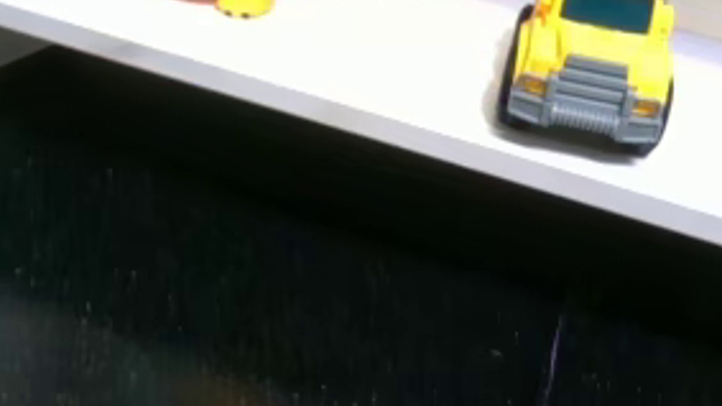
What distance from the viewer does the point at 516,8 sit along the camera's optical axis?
0.441 m

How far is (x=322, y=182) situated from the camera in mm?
453

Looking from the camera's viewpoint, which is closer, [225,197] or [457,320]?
[457,320]

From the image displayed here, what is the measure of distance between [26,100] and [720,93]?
1.243ft

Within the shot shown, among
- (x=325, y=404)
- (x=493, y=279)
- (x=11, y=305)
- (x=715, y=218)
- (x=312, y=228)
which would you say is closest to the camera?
(x=715, y=218)

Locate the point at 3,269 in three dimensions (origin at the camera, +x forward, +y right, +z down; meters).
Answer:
(0.370, -0.150, 0.029)

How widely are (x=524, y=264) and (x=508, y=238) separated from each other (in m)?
0.021

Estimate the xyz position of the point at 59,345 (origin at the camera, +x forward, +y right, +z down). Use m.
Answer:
(0.331, -0.115, 0.056)

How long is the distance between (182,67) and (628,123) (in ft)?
0.601

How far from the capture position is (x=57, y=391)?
31.1 cm

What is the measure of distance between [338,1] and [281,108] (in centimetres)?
10.1

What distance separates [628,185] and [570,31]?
59 millimetres

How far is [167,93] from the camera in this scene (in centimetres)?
52.6

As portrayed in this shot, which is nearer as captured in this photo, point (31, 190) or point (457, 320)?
point (457, 320)

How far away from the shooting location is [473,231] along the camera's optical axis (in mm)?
425

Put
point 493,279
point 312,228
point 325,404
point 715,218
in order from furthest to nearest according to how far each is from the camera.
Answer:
point 312,228
point 493,279
point 325,404
point 715,218

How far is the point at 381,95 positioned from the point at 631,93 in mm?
101

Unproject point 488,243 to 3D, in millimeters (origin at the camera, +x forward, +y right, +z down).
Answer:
(415, 65, 21)

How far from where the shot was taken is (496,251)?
41.1cm

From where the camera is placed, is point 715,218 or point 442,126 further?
point 442,126

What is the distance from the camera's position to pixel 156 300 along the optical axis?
0.360 meters

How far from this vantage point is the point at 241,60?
35.3 centimetres

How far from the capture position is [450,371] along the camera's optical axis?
334 mm
